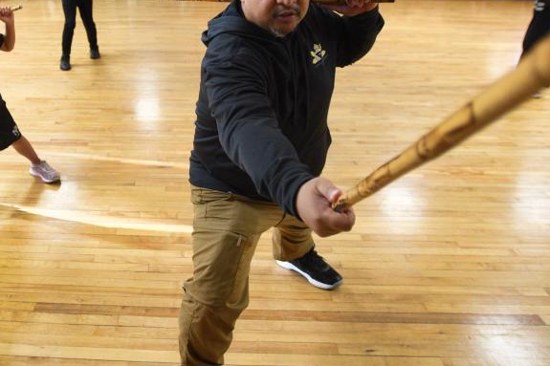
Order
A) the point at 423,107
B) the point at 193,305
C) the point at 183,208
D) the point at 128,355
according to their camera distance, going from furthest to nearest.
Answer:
the point at 423,107 → the point at 183,208 → the point at 128,355 → the point at 193,305

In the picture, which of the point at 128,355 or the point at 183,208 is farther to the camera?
the point at 183,208

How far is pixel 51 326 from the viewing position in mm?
1900

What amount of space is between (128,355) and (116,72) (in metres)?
3.79

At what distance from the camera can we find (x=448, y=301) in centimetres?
220

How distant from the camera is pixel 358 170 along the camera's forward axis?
3.28 metres

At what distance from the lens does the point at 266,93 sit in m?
1.23

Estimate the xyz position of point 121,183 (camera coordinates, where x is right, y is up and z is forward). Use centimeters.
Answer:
(-89, 0, 297)

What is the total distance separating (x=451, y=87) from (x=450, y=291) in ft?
10.5

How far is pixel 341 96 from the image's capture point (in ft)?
15.3

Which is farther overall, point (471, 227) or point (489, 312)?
point (471, 227)

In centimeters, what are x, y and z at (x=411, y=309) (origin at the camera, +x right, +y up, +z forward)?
(52, -48, 215)

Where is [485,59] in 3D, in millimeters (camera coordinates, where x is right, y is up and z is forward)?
(2331, 1388, 6043)

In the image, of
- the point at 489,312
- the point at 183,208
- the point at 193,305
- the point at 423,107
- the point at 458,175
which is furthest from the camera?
the point at 423,107

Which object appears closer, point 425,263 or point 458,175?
point 425,263

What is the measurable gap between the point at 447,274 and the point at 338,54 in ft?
3.83

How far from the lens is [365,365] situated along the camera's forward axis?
1860 mm

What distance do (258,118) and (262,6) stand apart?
1.06ft

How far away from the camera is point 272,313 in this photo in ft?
6.72

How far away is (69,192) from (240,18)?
1.95 meters

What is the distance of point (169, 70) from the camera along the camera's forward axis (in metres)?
5.16

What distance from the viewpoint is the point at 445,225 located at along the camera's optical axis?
2.76 metres

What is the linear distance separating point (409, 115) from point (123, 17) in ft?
17.4
